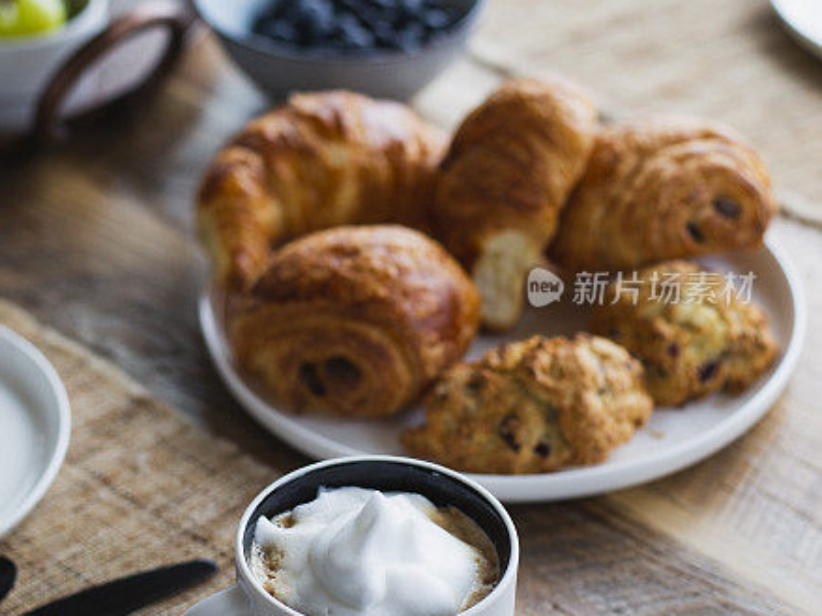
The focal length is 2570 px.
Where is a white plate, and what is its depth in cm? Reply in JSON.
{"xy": [631, 459], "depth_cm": 106.2}
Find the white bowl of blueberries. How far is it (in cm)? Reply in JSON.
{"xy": [339, 14], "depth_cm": 129.2}
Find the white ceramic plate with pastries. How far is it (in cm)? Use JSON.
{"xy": [497, 287], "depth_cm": 114.7}
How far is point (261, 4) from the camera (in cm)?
131.7
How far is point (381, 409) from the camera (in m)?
1.085
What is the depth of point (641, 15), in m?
1.409
